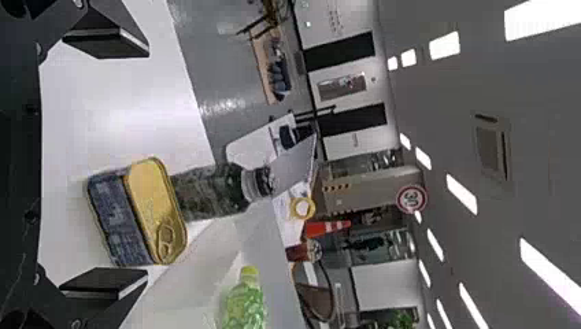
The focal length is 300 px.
What distance separates the point at column 387, row 51 from the point at column 452, row 188? Give it in cm. Roughly is fine. Use a full sentence.
Answer: The point at column 452, row 188 lies at a distance from the point at column 387, row 51 of about 598 centimeters.
For this photo, is the point at column 473, row 14 or the point at column 387, row 51 closer to the camera? Use a full sentence.
Answer: Checking the point at column 473, row 14 against the point at column 387, row 51, the one with less depth is the point at column 473, row 14.
i need the depth for the point at column 518, row 63
Give it in cm. Roughly is fine. Use a full sentence.
Answer: From the lens, the point at column 518, row 63 is about 285 centimeters away.
How far does the point at column 452, row 188 lie from the point of view of this shot? Give it in cm. Roughly is fine. Use a full sentence.
Answer: The point at column 452, row 188 lies at roughly 557 centimeters from the camera.
Which of these is closer to the viewer: the point at column 563, row 266 or the point at column 356, row 114? Use a full sentence.
Answer: Of the point at column 563, row 266 and the point at column 356, row 114, the lower depth value goes to the point at column 563, row 266.
Work out how far the point at column 552, row 239 is from the camera's viewpoint. Give it in cm. Roughly is fine. Use a full sentence.
Answer: From where the picture was taken, the point at column 552, row 239 is about 285 centimeters away.
How distant is the point at column 552, row 239 from the point at column 518, row 63? Give it in cm. Roughly is fine. Use a full sentence.
Answer: The 3D distance between the point at column 518, row 63 and the point at column 552, row 239 comes to 174 centimeters.
